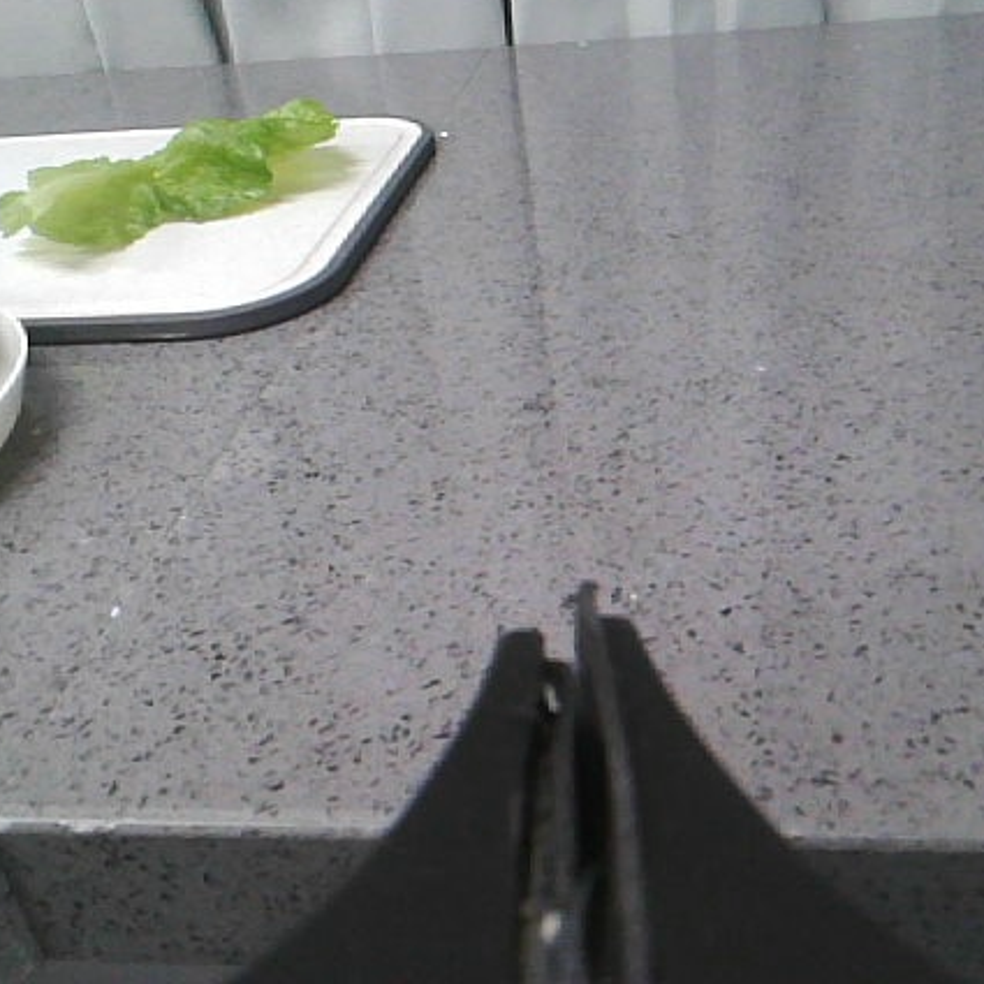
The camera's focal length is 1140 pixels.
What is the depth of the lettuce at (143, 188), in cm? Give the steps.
Actual size ≈ 13.6 cm
Edge pixels: (1, 229), (331, 135)
Size in the image = √((331 − 1)² + (229 − 135)²) = 343 px
Distance = focal length × actual size ÷ size in the image = 1140 × 13.6 ÷ 343 = 45.2 cm
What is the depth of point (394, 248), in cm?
43.7
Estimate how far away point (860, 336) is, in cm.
33.9
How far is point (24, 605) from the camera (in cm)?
25.9
